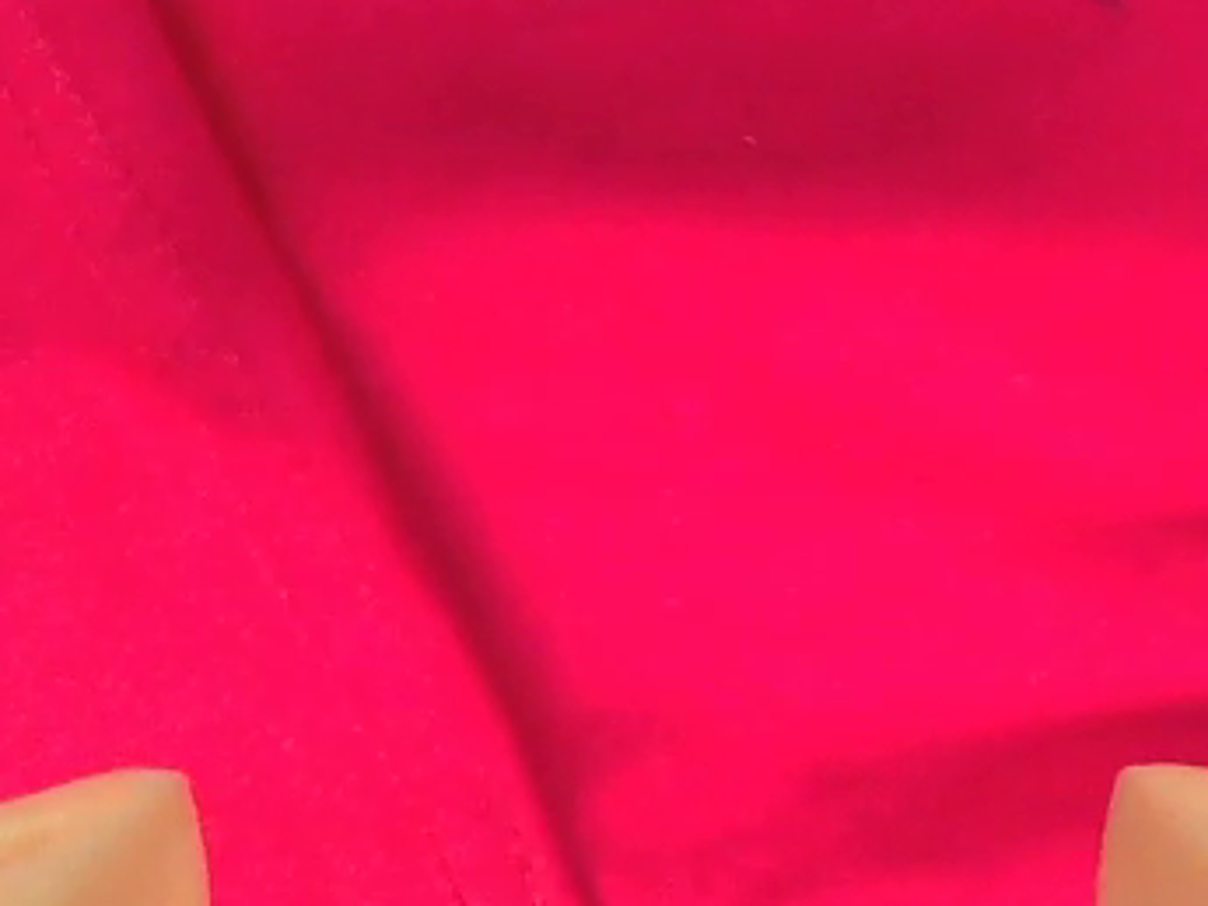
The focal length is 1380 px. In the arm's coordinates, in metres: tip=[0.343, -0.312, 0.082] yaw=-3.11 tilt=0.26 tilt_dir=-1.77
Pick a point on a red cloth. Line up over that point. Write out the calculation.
Red cloth: at (632, 197)
Spot straight below the gripper: (616, 577)
Gap right in the picture ≈ 0.001 m
Gap up in the picture ≈ 0.038 m
Picture right, in the arm's axes = (cos(yaw), sin(yaw)) = (cos(-3.11), sin(-3.11)) = (-1.000, -0.032)
Picture up, in the arm's axes = (-sin(yaw), cos(yaw)) = (0.032, -1.000)
Move = gap right · picture right + gap up · picture up = 0.001 · (-1.000, -0.032) + 0.038 · (0.032, -1.000) = (0.000, -0.038) m
Target = tip + move = (0.343, -0.312) + (0.000, -0.038) = (0.343, -0.350) m
Length of the move = √(0.000² + (-0.038)²) = 0.038 m
Lined up to begin with (within 0.02 m)? 0.038 ≥ 0.02, so no
